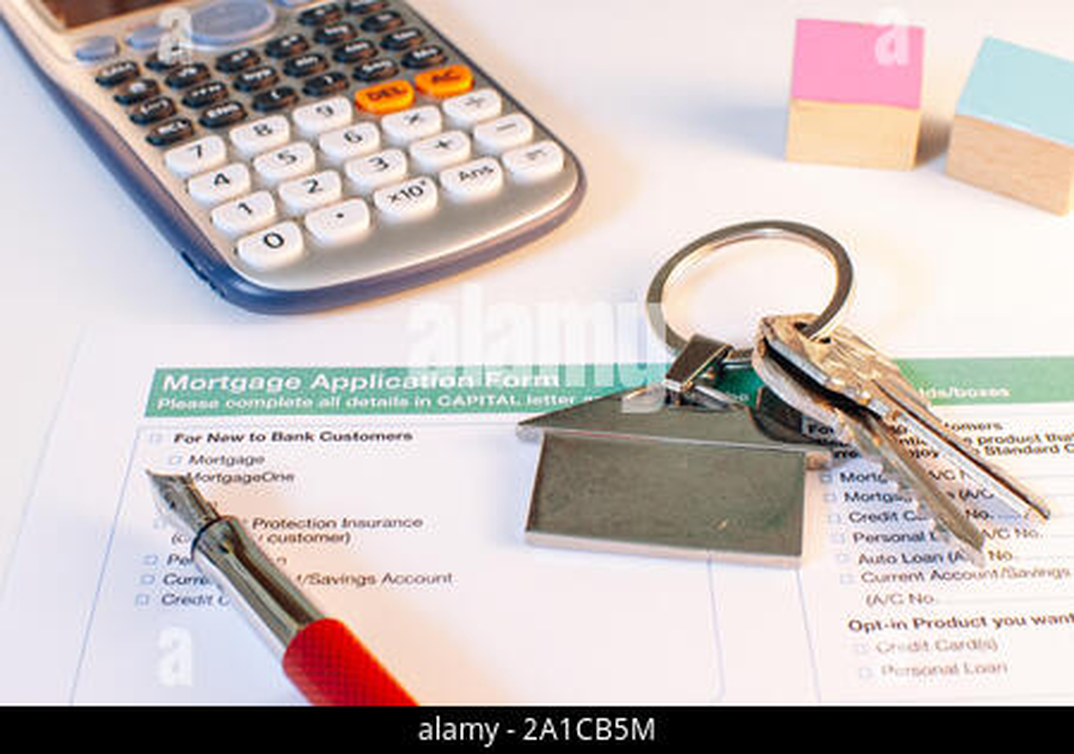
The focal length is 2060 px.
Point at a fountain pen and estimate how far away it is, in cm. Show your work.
Location: (278, 604)
Endpoints: (149, 473), (375, 705)
Span in the image = sqrt((375 - 149)^2 + (705 - 473)^2) = 324 px
Real span ≈ 5.2 cm
Distance = focal length * real span / span in the image = 2060 * 5.2 / 324 = 33.1 cm
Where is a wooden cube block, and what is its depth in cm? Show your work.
Location: (855, 94)
Endpoints: (850, 165), (860, 25)
Span in the image = sqrt((860 - 850)^2 + (165 - 25)^2) = 140 px
Real span ≈ 2.9 cm
Distance = focal length * real span / span in the image = 2060 * 2.9 / 140 = 42.7 cm
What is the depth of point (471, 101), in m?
0.425
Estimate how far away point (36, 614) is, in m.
0.343
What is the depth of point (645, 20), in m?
0.480
